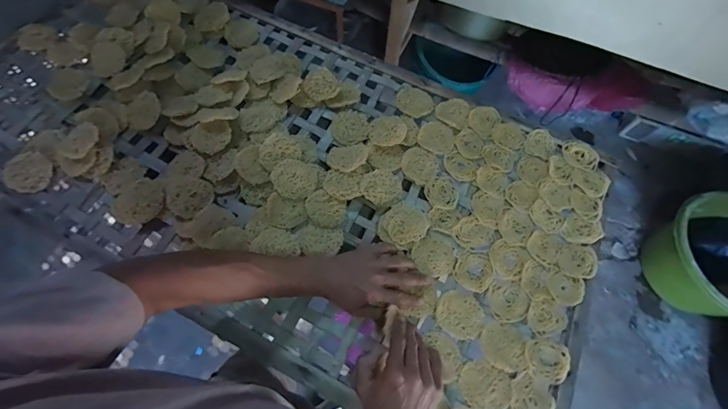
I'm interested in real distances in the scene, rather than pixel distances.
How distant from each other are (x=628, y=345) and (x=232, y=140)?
159.1 centimetres

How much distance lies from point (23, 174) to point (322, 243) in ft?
1.594

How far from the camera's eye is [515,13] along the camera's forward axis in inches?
43.68

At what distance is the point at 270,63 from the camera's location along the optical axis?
0.680 metres

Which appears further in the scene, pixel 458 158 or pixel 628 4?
pixel 628 4

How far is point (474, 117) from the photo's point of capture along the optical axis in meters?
0.666

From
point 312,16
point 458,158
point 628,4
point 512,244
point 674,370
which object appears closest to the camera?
point 512,244

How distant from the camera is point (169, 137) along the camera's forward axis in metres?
0.625

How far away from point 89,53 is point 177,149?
26.3cm

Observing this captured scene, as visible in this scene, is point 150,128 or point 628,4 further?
point 628,4

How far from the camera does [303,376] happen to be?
48.3cm

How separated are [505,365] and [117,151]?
2.363 ft

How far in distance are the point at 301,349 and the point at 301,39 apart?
60.3 centimetres

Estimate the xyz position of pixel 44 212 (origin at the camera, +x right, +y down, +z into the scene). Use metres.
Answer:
(-0.514, 0.013, 0.557)

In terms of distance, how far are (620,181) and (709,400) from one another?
86.8 centimetres

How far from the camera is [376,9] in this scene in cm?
164.9

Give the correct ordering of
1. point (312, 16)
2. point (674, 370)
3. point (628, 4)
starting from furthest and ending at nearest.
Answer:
point (312, 16) → point (674, 370) → point (628, 4)

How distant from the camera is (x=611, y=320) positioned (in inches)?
54.89

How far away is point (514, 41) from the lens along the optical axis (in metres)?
1.382

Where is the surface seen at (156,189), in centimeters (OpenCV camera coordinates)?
(-32.8, -2.4, 54.6)

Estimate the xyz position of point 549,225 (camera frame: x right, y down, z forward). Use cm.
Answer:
(31.5, 3.6, 58.9)

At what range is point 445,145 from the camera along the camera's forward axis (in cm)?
64.2

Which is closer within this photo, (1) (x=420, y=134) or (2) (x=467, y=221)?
(2) (x=467, y=221)
